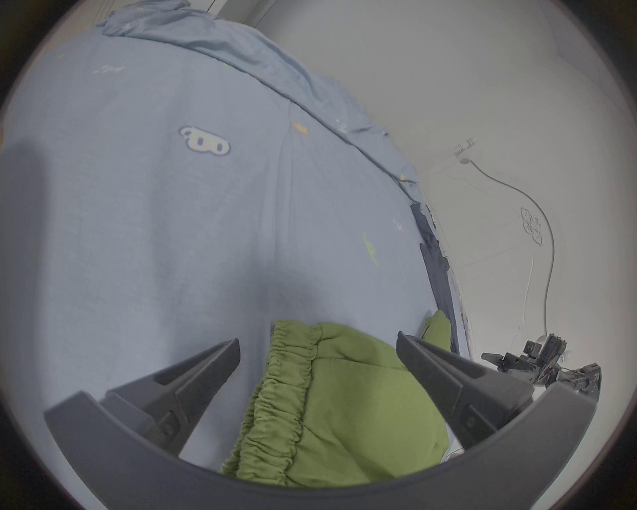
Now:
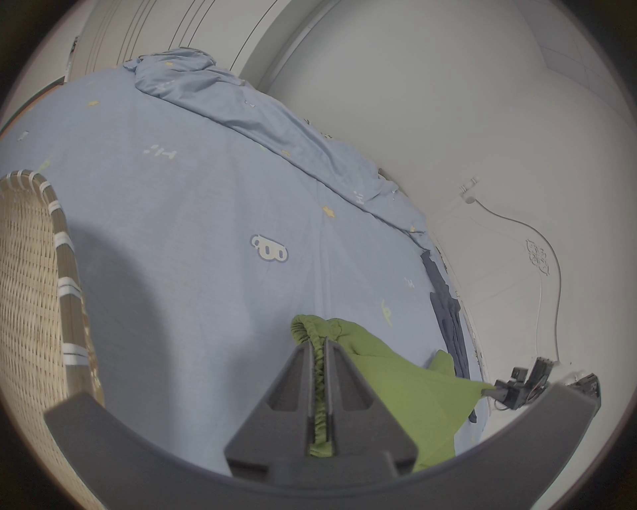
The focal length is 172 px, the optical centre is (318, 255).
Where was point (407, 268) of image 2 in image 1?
[396, 211]
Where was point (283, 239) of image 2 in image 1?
[228, 135]
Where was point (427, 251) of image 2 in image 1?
[417, 204]
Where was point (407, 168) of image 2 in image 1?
[400, 125]
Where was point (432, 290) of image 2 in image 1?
[422, 241]
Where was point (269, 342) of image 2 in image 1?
[170, 251]
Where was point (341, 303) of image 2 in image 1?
[304, 221]
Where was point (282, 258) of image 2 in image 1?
[220, 151]
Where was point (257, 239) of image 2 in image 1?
[189, 130]
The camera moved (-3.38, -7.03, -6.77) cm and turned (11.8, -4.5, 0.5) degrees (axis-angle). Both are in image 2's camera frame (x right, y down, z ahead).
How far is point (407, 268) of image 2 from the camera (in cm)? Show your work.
Match in image 1: (396, 211)
Lens distortion: too large to triangulate
Depth ≈ 50.1 cm
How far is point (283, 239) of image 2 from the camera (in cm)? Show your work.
Match in image 1: (228, 135)
Lens distortion: too large to triangulate
Depth ≈ 24.4 cm
